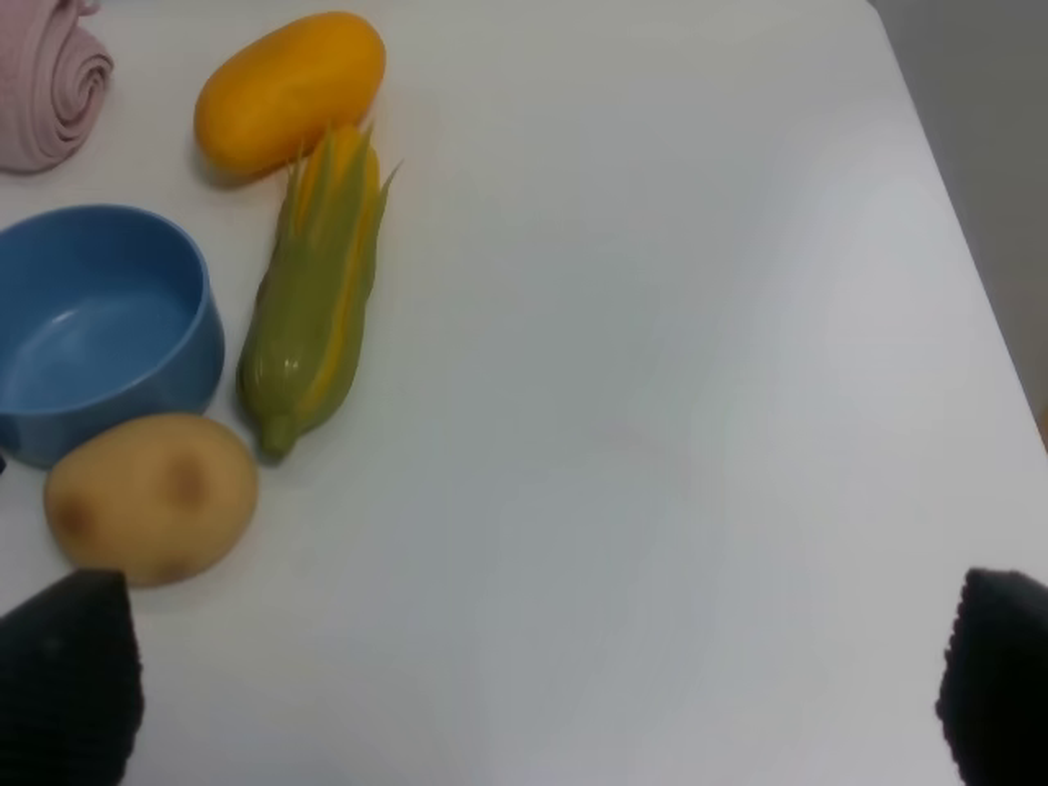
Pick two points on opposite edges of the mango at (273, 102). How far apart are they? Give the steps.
Actual size ≈ 11.5 cm
Edge pixels: (199, 143), (382, 42)
Size in the image = √((382 - 199)² + (143 - 42)²) = 209 px
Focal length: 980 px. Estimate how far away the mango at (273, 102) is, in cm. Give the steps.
Distance = focal length · actual size / size in the image = 980 · 11.5 / 209 = 53.9 cm
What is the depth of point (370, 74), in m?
0.540
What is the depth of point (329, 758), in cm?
35.9
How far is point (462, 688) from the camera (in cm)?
37.4
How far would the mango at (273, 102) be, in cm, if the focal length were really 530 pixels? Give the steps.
Distance = focal length · actual size / size in the image = 530 · 11.5 / 209 = 29.2 cm
